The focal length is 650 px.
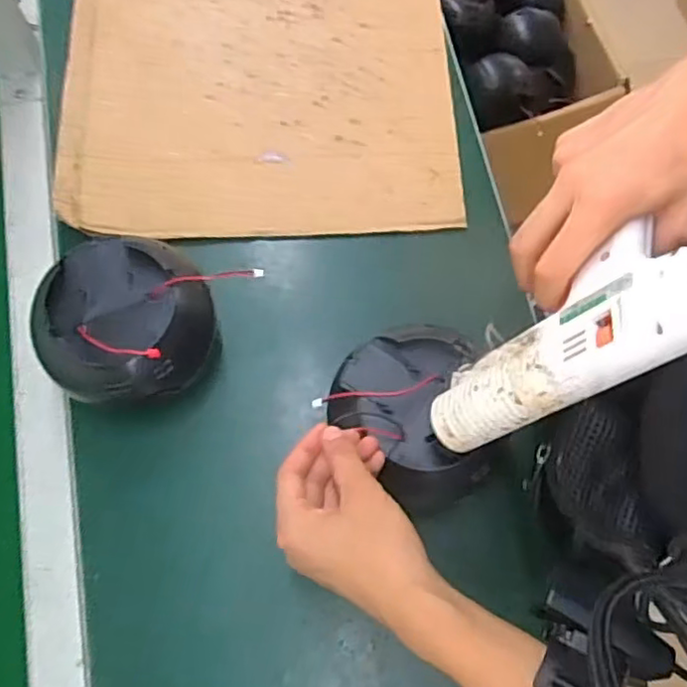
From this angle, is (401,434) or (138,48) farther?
(138,48)

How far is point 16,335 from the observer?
547mm

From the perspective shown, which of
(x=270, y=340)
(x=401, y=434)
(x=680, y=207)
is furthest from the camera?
(x=270, y=340)

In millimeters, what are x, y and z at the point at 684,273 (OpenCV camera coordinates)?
(156, -32, 298)

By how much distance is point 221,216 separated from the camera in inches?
22.74

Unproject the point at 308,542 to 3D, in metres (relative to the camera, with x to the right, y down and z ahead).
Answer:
(-0.020, 0.113, 0.371)

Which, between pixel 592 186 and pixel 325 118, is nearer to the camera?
pixel 592 186

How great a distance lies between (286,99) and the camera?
0.617 metres

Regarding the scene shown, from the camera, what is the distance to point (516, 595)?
0.472 metres

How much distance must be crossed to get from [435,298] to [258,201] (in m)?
0.180

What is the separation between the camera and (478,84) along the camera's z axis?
107.3 centimetres

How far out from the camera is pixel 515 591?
1.554 feet

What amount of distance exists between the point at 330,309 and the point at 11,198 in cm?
30.3

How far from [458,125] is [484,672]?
0.471 metres

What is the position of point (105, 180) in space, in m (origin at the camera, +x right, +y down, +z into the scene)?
(-0.210, -0.144, 0.577)

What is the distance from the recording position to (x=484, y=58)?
1086 mm

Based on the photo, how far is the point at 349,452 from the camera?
41.1 cm

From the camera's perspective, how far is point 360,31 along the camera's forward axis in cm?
64.4

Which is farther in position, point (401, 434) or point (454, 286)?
point (454, 286)

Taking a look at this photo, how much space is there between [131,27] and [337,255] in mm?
309

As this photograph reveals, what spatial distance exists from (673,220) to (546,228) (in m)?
0.063

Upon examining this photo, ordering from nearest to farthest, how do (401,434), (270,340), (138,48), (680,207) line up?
(680,207) < (401,434) < (270,340) < (138,48)

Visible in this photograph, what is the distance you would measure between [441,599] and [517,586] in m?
0.160
